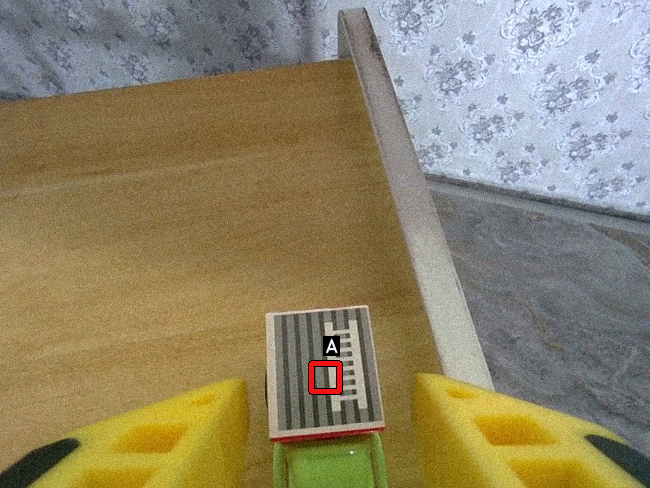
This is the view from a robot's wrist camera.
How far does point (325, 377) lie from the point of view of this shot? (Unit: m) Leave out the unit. 0.091
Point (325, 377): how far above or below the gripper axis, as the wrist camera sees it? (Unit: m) up: 0.005
